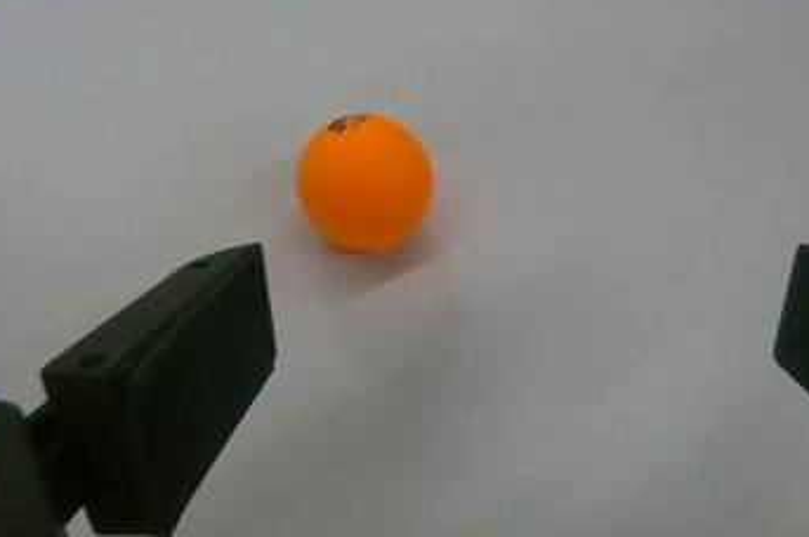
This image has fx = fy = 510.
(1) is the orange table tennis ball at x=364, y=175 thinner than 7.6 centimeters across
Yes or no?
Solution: Yes
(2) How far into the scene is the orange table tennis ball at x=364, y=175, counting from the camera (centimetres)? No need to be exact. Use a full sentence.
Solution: From the lens, the orange table tennis ball at x=364, y=175 is about 14 centimeters away.
